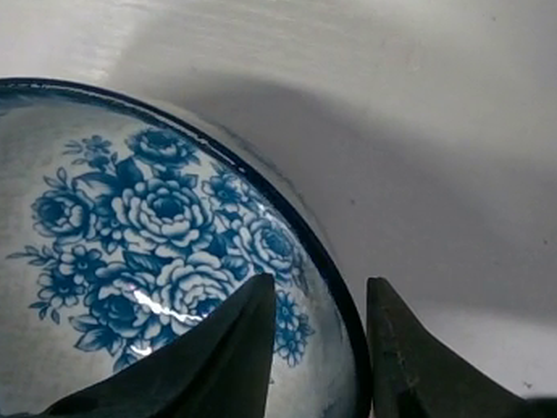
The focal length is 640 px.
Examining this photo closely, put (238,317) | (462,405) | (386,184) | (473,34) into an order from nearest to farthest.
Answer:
1. (462,405)
2. (238,317)
3. (473,34)
4. (386,184)

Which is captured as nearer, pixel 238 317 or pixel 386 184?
pixel 238 317

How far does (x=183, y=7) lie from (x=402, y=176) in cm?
6.9

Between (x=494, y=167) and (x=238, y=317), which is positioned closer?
(x=238, y=317)

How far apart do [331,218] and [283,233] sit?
0.060 ft

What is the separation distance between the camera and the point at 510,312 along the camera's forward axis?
0.17 m

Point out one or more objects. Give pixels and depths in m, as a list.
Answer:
- blue bowl (102, 231): 0.175 m

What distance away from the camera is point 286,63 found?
157mm

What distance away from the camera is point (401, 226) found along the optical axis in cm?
16.6

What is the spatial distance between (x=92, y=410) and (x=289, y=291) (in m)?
0.09

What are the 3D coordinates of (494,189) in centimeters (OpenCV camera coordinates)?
(5.5, -0.5, 15.6)

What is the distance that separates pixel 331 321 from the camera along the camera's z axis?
14.9cm

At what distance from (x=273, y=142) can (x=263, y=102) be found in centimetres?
1.1

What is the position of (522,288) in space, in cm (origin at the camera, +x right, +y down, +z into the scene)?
(6.5, 2.1, 16.5)

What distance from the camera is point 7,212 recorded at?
165 mm

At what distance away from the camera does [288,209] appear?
0.402ft

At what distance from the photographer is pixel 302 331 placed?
16.2 cm

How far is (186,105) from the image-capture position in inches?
6.60
